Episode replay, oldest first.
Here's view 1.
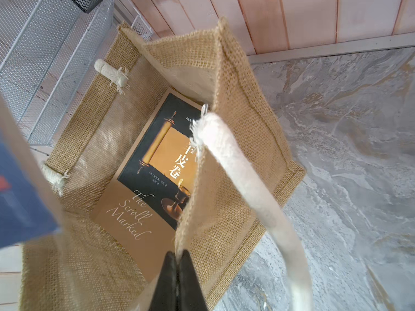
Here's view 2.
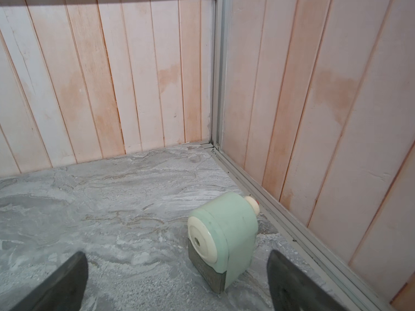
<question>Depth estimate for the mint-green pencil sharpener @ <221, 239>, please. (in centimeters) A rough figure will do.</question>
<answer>18cm.</answer>
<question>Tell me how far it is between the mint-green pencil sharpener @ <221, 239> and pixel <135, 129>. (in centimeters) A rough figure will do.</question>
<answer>41cm.</answer>
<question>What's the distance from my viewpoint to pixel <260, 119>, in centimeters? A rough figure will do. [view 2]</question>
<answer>42cm.</answer>
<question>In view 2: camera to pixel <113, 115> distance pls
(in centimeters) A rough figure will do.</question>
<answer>47cm.</answer>
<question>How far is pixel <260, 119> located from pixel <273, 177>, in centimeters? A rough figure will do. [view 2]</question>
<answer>12cm.</answer>
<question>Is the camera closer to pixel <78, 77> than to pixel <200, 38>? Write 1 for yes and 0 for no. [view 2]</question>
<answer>1</answer>
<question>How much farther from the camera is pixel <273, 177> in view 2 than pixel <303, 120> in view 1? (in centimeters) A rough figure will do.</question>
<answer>10cm.</answer>
